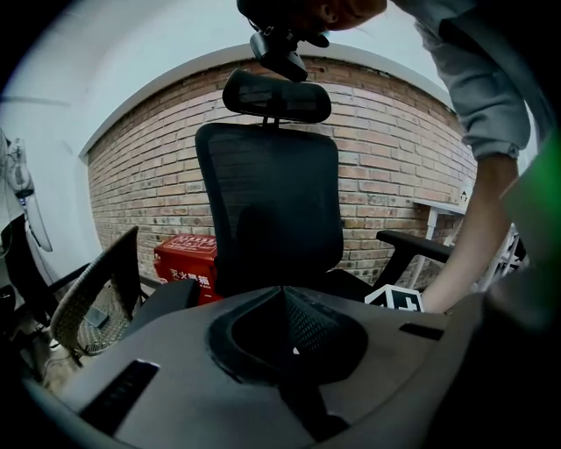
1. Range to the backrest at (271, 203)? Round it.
It's 42 cm away.
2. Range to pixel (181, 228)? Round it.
It's 67 cm away.
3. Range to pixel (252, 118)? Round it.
It's 52 cm away.
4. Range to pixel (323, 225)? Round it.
It's 48 cm away.
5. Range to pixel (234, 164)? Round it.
It's 38 cm away.
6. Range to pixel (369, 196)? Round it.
It's 59 cm away.
